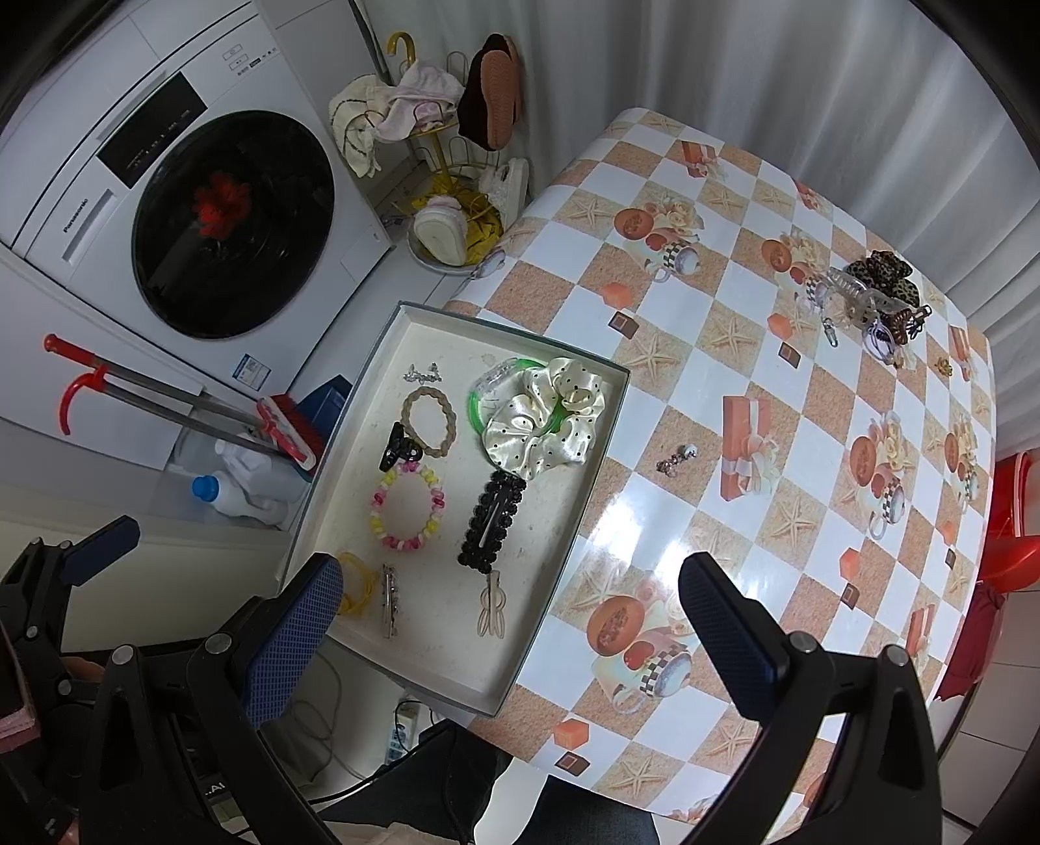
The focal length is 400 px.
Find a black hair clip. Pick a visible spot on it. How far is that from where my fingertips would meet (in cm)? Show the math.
Where the fingertips would meet: pixel (513, 553), depth ≈ 12.9 cm
Black hair clip: pixel (496, 509), depth ≈ 30.6 cm
Forward = object depth - fingertip depth = 30.6 - 12.9 = 17.7 cm
Right of the fingertips ≈ -1.2 cm
Down from the fingertips ≈ 1.4 cm
Straight-line distance = sqrt(forward^2 + right^2 + down^2) = sqrt(17.7^2 + (-1.2)^2 + 1.4^2) = 17.8 cm
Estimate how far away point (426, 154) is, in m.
1.067
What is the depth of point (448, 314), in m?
0.324
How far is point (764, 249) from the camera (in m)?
0.351
